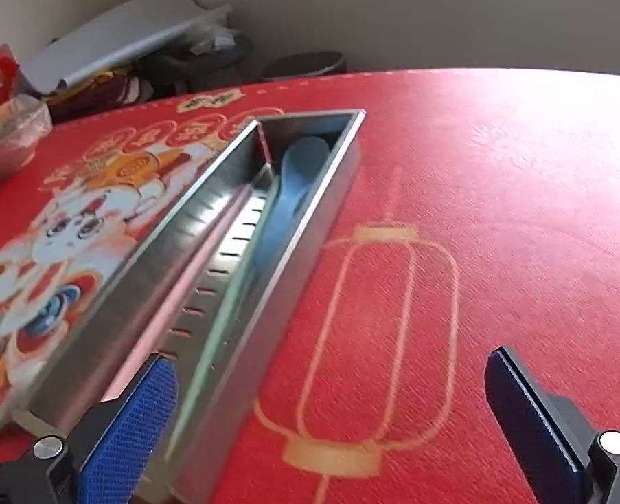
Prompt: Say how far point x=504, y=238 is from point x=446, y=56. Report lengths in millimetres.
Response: 1048

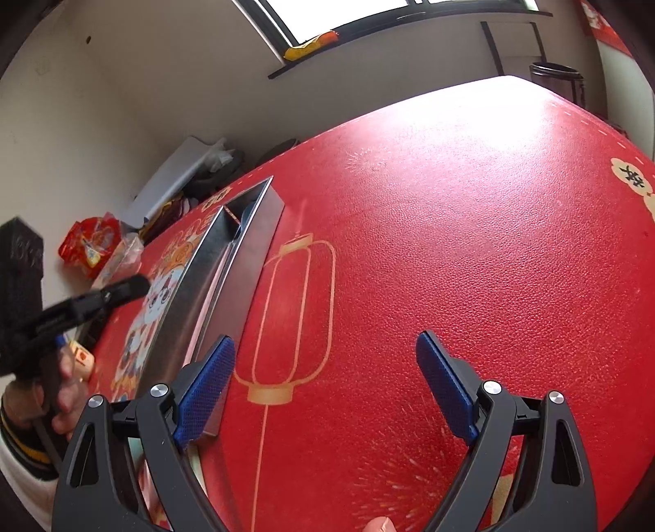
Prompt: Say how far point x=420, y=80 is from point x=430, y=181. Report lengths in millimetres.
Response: 1049

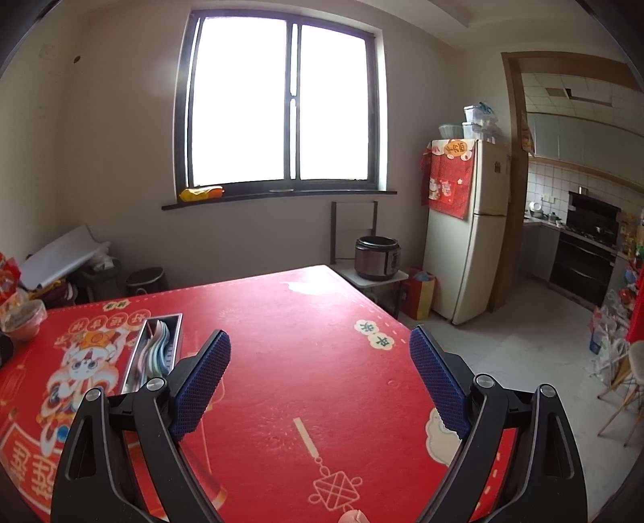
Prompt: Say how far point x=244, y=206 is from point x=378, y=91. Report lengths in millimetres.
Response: 1360

